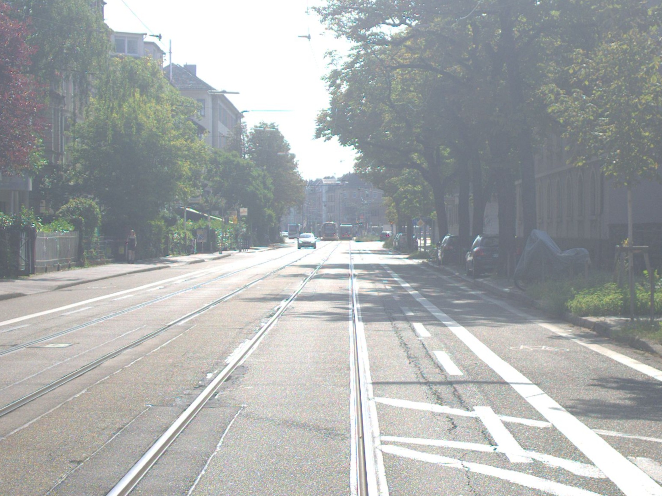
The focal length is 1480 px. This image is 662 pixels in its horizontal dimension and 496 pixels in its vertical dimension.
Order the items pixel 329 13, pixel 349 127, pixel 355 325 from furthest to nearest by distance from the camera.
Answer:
pixel 349 127 → pixel 329 13 → pixel 355 325

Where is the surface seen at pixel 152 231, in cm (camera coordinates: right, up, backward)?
(-928, 83, -7701)

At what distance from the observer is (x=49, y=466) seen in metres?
9.64

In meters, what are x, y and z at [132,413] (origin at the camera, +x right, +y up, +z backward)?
(-1.67, -1.39, -12.43)

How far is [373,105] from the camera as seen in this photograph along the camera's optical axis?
64.3 m

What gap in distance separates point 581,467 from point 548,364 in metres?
8.22

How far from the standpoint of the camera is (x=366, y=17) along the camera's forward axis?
4394 cm

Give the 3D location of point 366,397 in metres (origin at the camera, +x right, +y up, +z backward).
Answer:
(0.34, -1.40, -13.87)

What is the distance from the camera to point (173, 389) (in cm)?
1458

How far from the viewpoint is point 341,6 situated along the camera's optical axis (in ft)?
146

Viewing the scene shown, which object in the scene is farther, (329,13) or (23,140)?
(329,13)

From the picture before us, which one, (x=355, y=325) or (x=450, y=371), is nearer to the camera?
(x=450, y=371)

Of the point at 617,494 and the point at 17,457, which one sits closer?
the point at 617,494

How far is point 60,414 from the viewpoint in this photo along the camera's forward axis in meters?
12.5

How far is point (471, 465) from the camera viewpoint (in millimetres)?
9761

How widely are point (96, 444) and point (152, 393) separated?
11.4ft

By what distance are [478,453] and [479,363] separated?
7.45m

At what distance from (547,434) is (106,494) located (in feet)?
12.9

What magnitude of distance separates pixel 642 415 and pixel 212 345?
8.63 meters

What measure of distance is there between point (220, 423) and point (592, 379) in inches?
213

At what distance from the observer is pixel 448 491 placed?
8.83 metres

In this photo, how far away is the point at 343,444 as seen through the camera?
10750 mm

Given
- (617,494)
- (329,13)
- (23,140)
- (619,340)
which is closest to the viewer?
(617,494)
